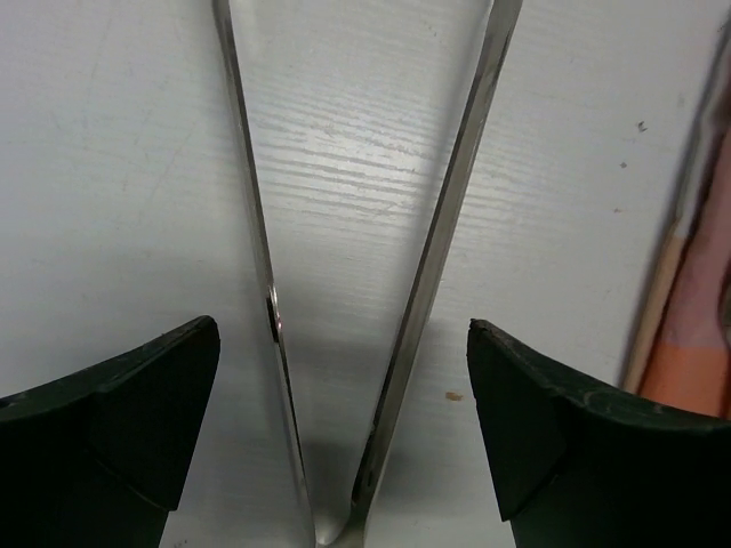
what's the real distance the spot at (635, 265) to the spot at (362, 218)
114 mm
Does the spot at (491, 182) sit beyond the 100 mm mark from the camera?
yes
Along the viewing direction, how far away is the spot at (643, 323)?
181 mm
